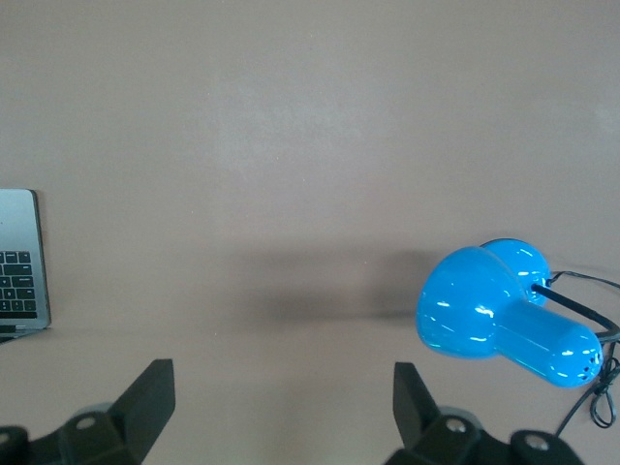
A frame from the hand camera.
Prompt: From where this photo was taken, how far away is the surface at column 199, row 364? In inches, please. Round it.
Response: Roughly 23 inches from the viewpoint.

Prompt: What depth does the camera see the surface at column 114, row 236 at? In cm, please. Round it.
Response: 55 centimeters or so.

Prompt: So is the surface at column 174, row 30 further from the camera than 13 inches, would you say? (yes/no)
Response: yes

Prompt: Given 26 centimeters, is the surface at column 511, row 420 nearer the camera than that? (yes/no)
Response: no

